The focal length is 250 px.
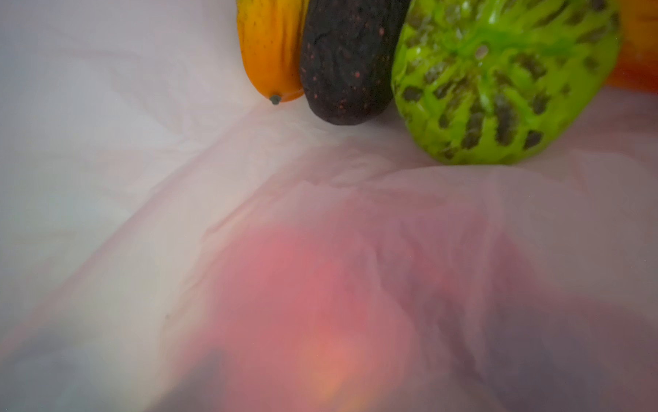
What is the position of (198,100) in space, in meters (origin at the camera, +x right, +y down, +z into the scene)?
(-0.105, -0.079, 0.199)

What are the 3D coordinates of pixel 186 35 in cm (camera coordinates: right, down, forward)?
(-11.3, -12.6, 19.9)

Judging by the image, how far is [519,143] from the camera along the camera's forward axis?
0.090 meters

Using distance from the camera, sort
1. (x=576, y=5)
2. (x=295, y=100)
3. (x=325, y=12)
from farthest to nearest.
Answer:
(x=295, y=100), (x=325, y=12), (x=576, y=5)

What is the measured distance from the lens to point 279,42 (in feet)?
0.419

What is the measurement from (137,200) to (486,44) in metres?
0.278

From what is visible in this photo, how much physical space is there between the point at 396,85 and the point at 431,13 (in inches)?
0.89

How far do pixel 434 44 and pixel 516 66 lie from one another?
0.026 meters

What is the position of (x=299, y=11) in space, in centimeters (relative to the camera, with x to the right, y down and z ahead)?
(-1.5, -9.0, 12.7)

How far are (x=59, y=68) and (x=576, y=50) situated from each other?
40.0 centimetres

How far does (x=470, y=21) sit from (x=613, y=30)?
0.037 metres

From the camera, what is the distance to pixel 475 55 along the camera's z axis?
8.4 cm

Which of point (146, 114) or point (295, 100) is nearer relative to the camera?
point (295, 100)

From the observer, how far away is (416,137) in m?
0.105

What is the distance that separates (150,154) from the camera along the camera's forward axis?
0.728 feet

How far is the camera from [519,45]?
79 mm

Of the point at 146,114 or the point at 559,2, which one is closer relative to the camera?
the point at 559,2

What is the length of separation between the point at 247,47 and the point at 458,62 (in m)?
0.102

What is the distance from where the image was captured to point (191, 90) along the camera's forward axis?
0.659ft

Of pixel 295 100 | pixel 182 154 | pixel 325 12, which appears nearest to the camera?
pixel 325 12

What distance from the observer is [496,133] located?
8.9 cm

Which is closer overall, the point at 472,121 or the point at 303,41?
the point at 472,121

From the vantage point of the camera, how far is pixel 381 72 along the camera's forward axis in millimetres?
114
